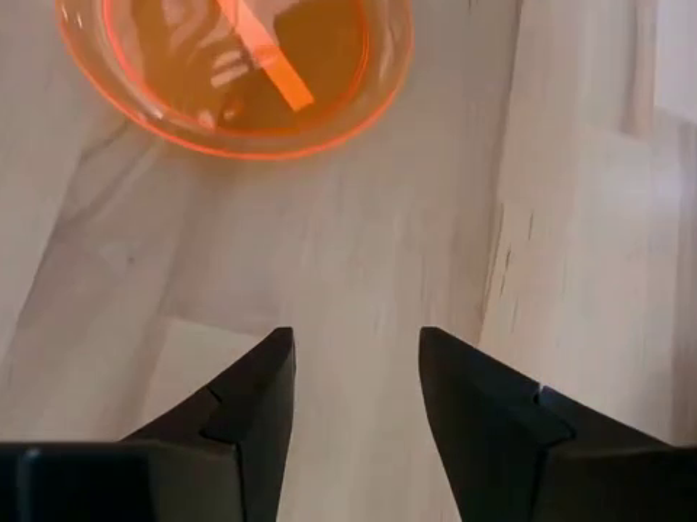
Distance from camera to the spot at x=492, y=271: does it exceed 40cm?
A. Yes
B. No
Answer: B
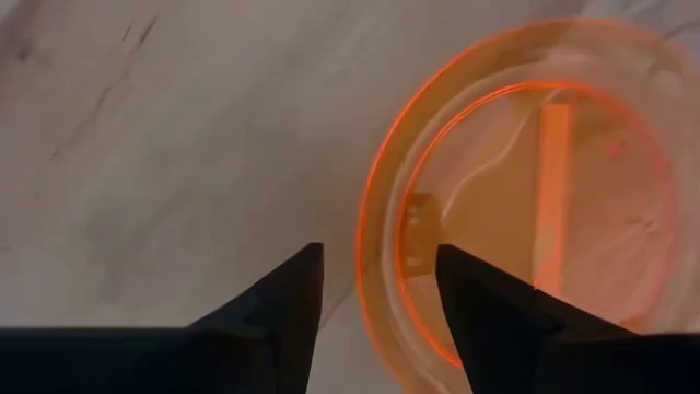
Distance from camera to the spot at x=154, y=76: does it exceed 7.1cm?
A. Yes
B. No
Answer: A
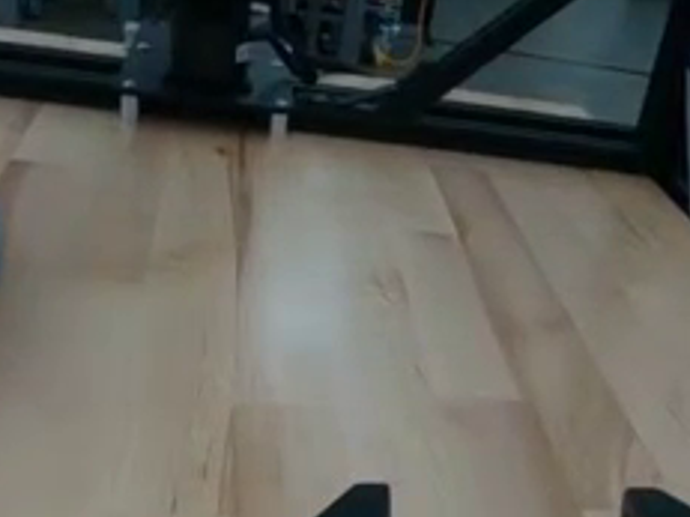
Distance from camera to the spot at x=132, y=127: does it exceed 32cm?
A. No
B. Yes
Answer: B
